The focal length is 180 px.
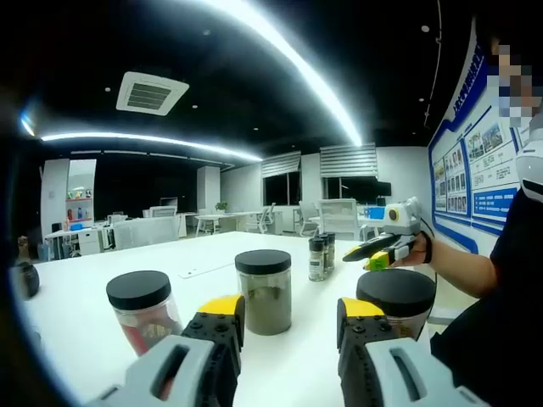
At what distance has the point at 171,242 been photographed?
0.90m

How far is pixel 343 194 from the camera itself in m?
4.58

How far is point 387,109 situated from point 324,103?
47.17 inches

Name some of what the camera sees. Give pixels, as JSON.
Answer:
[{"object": "white table", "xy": [280, 374]}]

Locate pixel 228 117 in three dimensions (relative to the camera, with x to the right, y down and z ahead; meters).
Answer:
(-1.015, -1.812, 2.739)

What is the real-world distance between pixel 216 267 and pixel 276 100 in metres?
2.71

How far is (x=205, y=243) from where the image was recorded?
0.90 meters

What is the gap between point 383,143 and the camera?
3.86 meters

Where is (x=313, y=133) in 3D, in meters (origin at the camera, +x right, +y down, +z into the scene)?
(0.661, -1.961, 3.791)

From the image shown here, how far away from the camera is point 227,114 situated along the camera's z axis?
2612 millimetres

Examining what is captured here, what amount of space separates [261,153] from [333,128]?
8.045 feet

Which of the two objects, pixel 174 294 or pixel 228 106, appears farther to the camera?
pixel 228 106

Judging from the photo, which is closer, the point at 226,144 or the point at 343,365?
the point at 343,365

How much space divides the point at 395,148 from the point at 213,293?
492.2 centimetres

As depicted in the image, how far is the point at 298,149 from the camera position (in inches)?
195.04

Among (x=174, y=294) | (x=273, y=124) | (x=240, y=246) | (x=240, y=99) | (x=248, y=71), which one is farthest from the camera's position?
(x=273, y=124)

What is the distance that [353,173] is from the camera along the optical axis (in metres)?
4.35

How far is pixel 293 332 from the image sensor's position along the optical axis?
240 millimetres
